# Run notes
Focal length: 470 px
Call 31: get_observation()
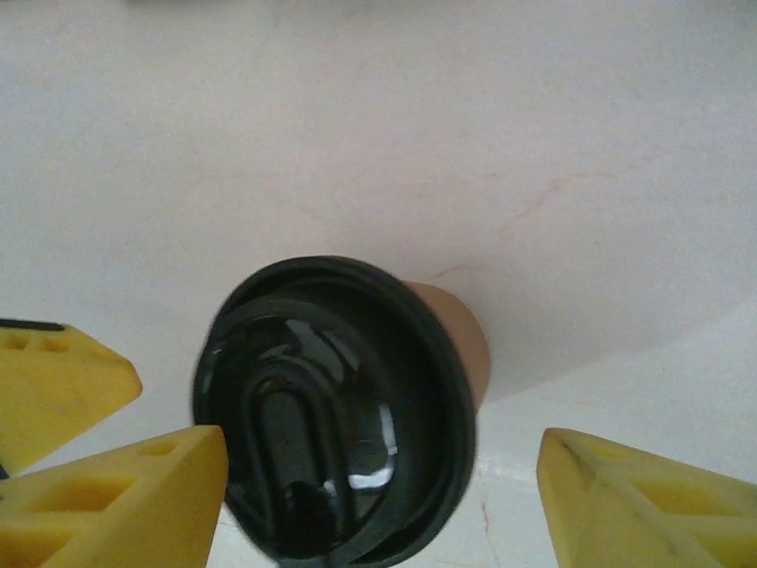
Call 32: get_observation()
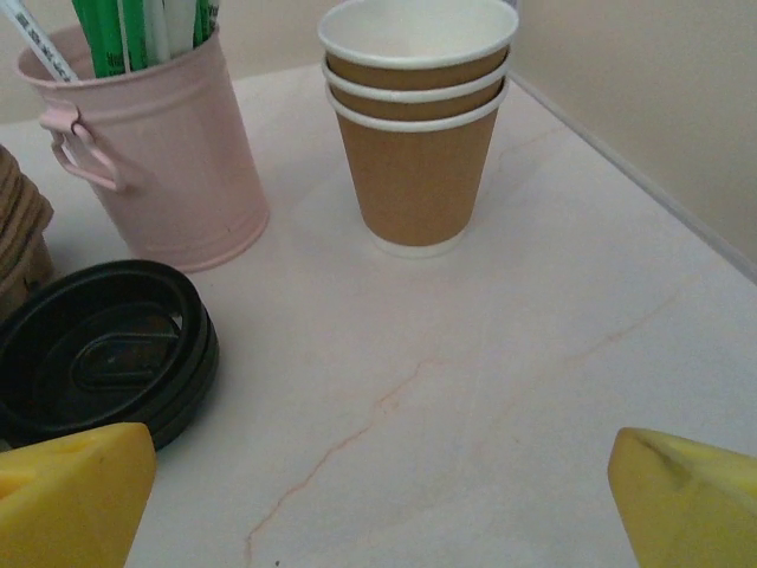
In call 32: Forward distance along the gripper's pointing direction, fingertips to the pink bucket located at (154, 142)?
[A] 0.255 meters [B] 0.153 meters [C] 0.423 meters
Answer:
[B]
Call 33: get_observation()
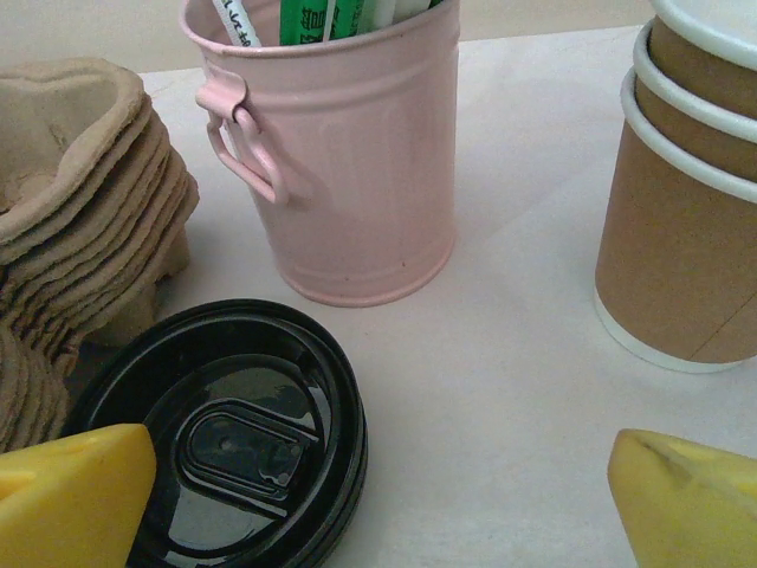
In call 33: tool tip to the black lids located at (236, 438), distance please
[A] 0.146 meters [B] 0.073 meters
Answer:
[B]
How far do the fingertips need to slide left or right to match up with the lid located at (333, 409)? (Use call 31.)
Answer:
Left: 0.012 meters
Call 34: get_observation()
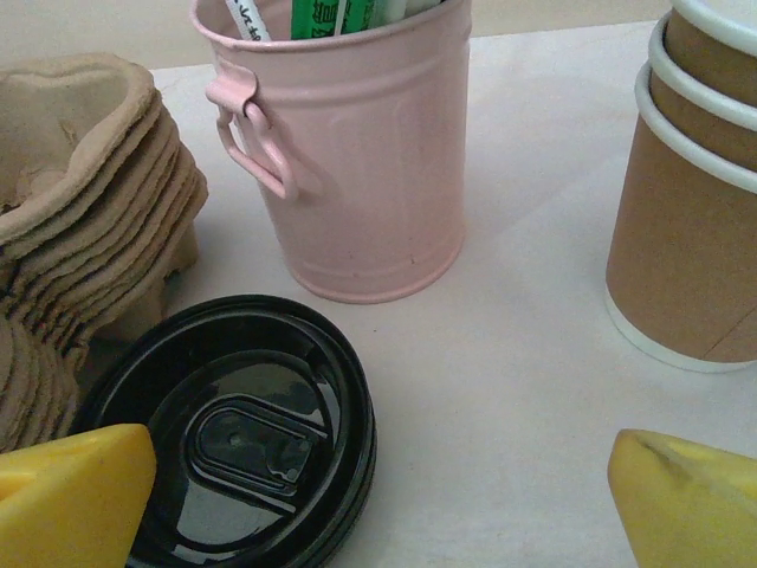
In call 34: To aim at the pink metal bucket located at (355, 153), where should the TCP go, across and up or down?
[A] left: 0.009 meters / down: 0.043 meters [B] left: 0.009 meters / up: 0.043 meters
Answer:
[B]
